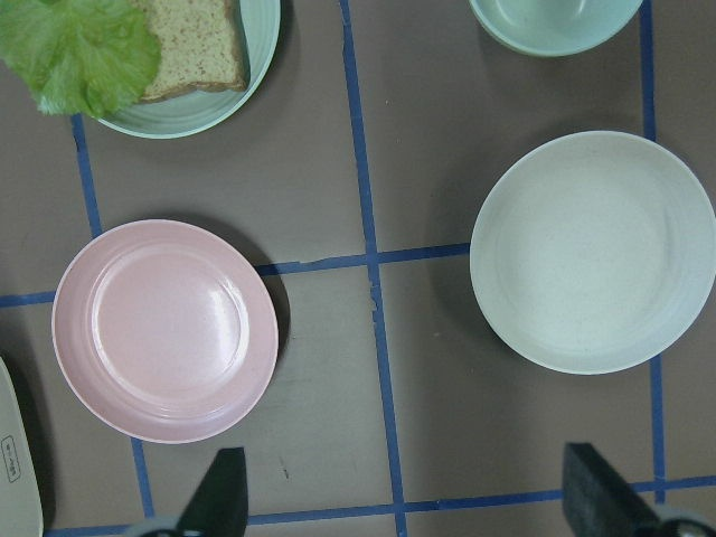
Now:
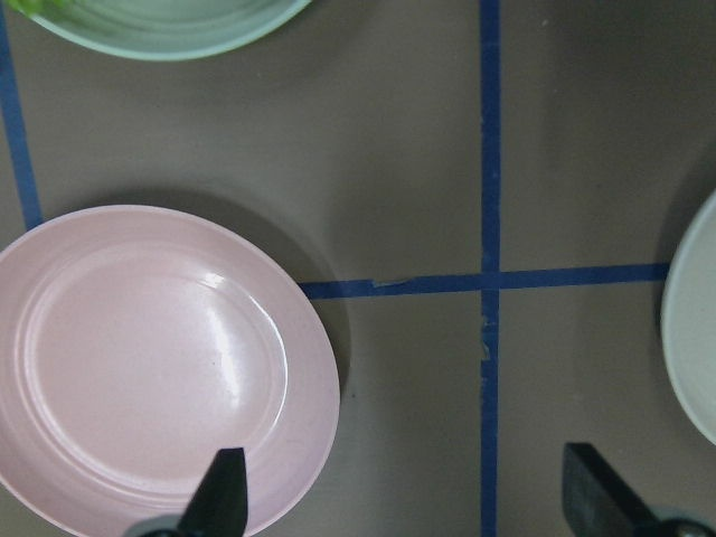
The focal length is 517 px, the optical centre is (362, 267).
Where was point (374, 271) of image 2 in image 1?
[299, 255]
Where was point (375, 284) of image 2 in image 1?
[300, 264]
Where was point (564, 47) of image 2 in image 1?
[397, 116]
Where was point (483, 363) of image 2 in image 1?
[373, 312]
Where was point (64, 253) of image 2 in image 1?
[115, 252]
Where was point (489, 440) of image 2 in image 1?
[384, 366]
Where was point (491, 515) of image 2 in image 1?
[392, 421]
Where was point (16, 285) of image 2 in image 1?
[87, 273]
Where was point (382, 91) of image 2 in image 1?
[294, 148]
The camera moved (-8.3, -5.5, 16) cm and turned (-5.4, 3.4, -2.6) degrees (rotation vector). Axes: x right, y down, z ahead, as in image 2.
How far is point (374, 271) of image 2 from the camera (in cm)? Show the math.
Same point in image 1: (299, 255)
Lens distortion: small
Without the rotation = (299, 255) rotated by (5.4, -3.4, 2.6) degrees = (269, 202)
Parallax in x = 269 - 374 = -105 px
Pixels from centre = 269 - 362 = -93 px
Depth = (focal length × move right - pixels from centre × move ahead) / parallax = (517 × (-8.3) - (-93) × 16) / (-105) = (-4291.1 - (-1488)) / (-105) = -2803.1 / (-105) = 26.7 cm
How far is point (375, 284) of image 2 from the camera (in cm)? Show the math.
Same point in image 1: (300, 264)
Lens distortion: small
Without the rotation = (300, 264) rotated by (5.4, -3.4, 2.6) degrees = (270, 211)
Parallax in x = 270 - 375 = -105 px
Pixels from centre = 270 - 362 = -92 px
Depth = (focal length × move right - pixels from centre × move ahead) / parallax = (517 × (-8.3) - (-92) × 16) / (-105) = (-4291.1 - (-1472)) / (-105) = -2819.1 / (-105) = 26.8 cm
